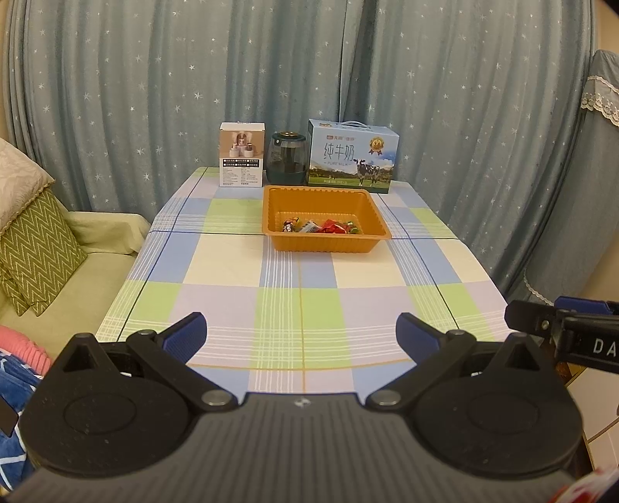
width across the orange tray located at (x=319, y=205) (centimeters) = 27.2
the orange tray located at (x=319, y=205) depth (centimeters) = 74.3
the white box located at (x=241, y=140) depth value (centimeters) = 78.7
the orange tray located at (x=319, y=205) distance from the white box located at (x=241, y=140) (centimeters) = 29.9
